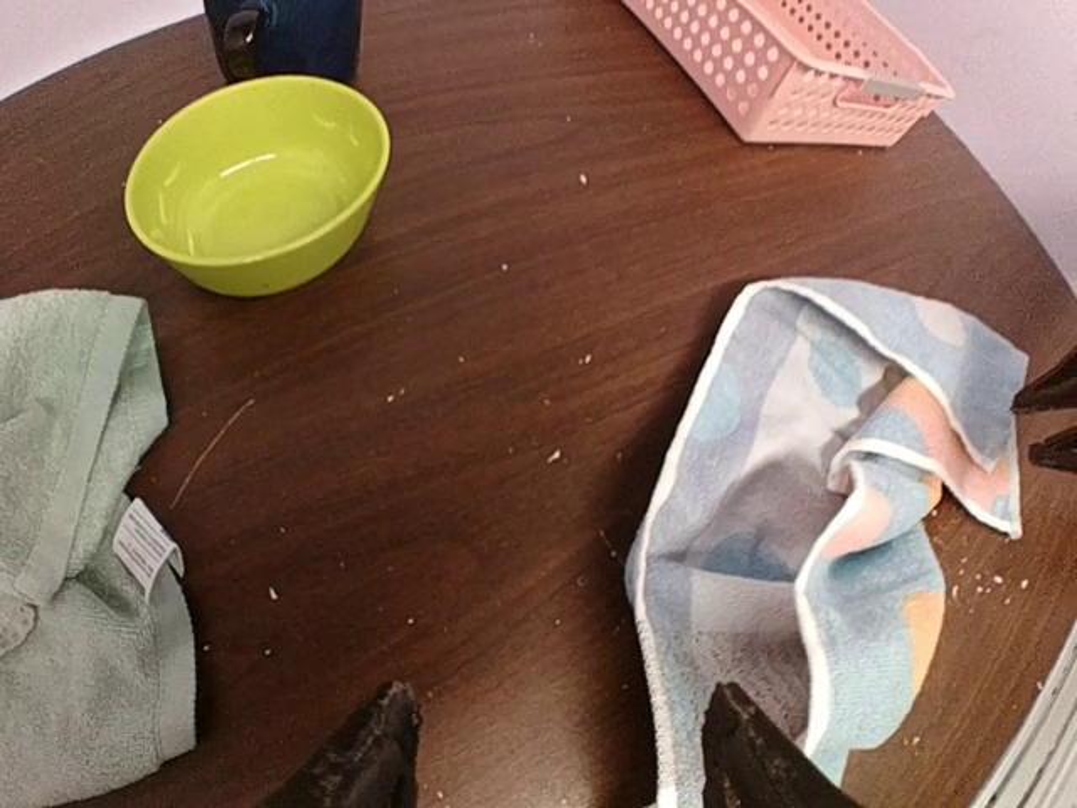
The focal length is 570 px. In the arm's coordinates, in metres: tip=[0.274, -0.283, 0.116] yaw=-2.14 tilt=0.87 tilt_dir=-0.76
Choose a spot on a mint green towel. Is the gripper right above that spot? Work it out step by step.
Mint green towel: at (95, 657)
Where the gripper would land: (491, 687)
Offset right in the picture ≈ -0.145 m
Offset up in the picture ≈ -0.009 m (as if seen from straight overhead; perspective puts the point's pixel above the landing spot)
Picture right, in the arm's axes = (cos(yaw), sin(yaw)) = (cos(-2.14), sin(-2.14)) = (-0.539, -0.842)
Picture up, in the arm's axes = (-sin(yaw), cos(yaw)) = (0.842, -0.539)
Move = offset right × picture right + offset up × picture up = -0.145 × (-0.539, -0.842) + (-0.009) × (0.842, -0.539) = (0.071, 0.127) m
New position = tip + move = (0.274, -0.283) + (0.071, 0.127) = (0.345, -0.156) m
Distance to move = √(0.071² + 0.127²) = 0.145 m
Lined up (within 0.02 m)? 0.145 ≥ 0.02, so no
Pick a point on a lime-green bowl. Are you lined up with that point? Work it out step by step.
Lime-green bowl: at (253, 189)
Where the gripper would land: (491, 687)
Offset right in the picture ≈ -0.131 m
Offset up in the picture ≈ 0.202 m
Picture right, in the arm's axes = (cos(yaw), sin(yaw)) = (cos(-2.14), sin(-2.14)) = (-0.539, -0.842)
Picture up, in the arm's axes = (-sin(yaw), cos(yaw)) = (0.842, -0.539)
Move = offset right × picture right + offset up × picture up = -0.131 × (-0.539, -0.842) + 0.202 × (0.842, -0.539) = (0.241, 0.001) m
New position = tip + move = (0.274, -0.283) + (0.241, 0.001) = (0.515, -0.282) m
Distance to move = √(0.241² + 0.001²) = 0.241 m
Lined up (within 0.02 m)? 0.241 ≥ 0.02, so no
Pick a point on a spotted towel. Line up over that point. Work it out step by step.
Spotted towel: at (761, 534)
Where the gripper would land: (491, 687)
Offset right in the picture ≈ 0.114 m
Offset up in the picture ≈ 0.062 m
Picture right, in the arm's axes = (cos(yaw), sin(yaw)) = (cos(-2.14), sin(-2.14)) = (-0.539, -0.842)
Picture up, in the arm's axes = (-sin(yaw), cos(yaw)) = (0.842, -0.539)
Move = offset right × picture right + offset up × picture up = 0.114 × (-0.539, -0.842) + 0.062 × (0.842, -0.539) = (-0.009, -0.129) m
New position = tip + move = (0.274, -0.283) + (-0.009, -0.129) = (0.265, -0.412) m
Distance to move = √((-0.009)² + (-0.129)²) = 0.129 m
Lined up before moving (within 0.02 m)? 0.129 ≥ 0.02, so no
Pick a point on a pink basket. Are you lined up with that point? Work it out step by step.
Pink basket: at (798, 71)
Where the gripper would land: (491, 687)
Offset right in the picture ≈ 0.152 m
Offset up in the picture ≈ 0.314 m
Picture right, in the arm's axes = (cos(yaw), sin(yaw)) = (cos(-2.14), sin(-2.14)) = (-0.539, -0.842)
Picture up, in the arm's axes = (-sin(yaw), cos(yaw)) = (0.842, -0.539)
Move = offset right × picture right + offset up × picture up = 0.152 × (-0.539, -0.842) + 0.314 × (0.842, -0.539) = (0.182, -0.297) m
New position = tip + move = (0.274, -0.283) + (0.182, -0.297) = (0.456, -0.580) m
Distance to move = √(0.182² + (-0.297)²) = 0.348 m
Lined up (within 0.02 m)? 0.348 ≥ 0.02, so no
